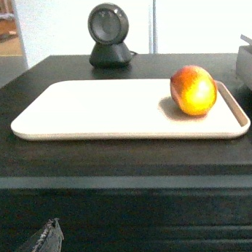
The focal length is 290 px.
Tell me if the black scanner at 108,36 is wider than 6 cm. True or false?
true
Guess the length of the black scanner at 108,36. A rough figure will do.
approx. 14 cm
